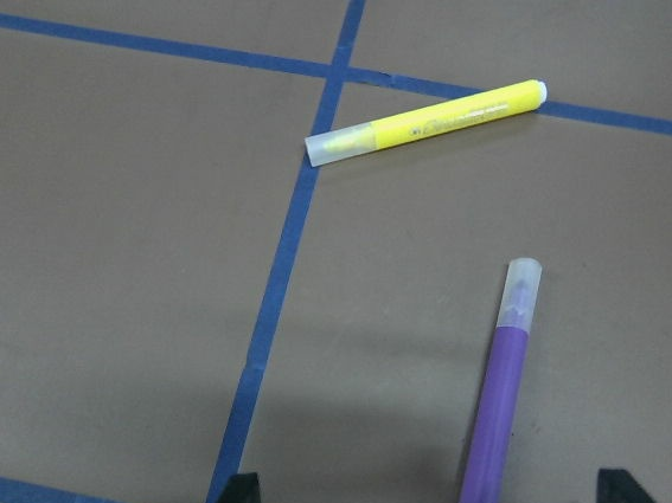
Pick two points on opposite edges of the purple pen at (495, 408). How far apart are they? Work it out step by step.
Real size ~ 1.5 cm
Edge pixels: (479, 405), (514, 412)
Size in the image = sqrt((514 - 479)**2 + (412 - 405)**2) = 36 px
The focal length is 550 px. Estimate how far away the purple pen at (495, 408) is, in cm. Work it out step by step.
Depth = focal length * real size / size in the image = 550 * 1.5 / 36 = 22.9 cm
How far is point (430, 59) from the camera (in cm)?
31.7
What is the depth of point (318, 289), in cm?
26.8
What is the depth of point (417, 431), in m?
0.246
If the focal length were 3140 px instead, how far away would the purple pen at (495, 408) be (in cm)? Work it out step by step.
Depth = focal length * real size / size in the image = 3140 * 1.5 / 36 = 130.8 cm
